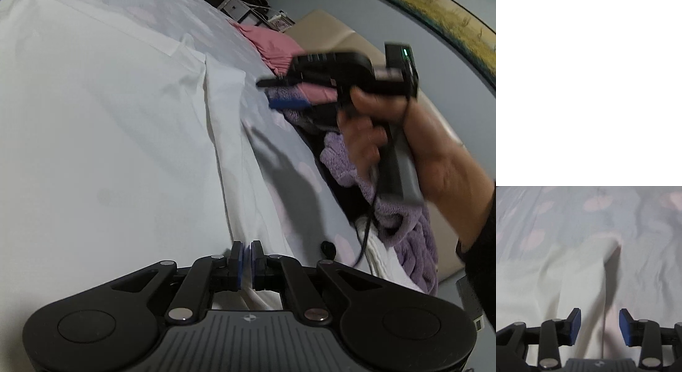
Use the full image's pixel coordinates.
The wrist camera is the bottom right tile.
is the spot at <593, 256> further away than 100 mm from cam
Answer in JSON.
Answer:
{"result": true}
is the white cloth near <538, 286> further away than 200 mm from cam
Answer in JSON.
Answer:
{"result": true}
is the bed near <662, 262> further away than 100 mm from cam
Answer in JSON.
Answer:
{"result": true}
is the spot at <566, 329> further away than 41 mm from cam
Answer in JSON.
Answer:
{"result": true}
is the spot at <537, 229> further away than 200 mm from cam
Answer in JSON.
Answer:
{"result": true}
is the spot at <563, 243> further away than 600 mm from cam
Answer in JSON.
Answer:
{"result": false}
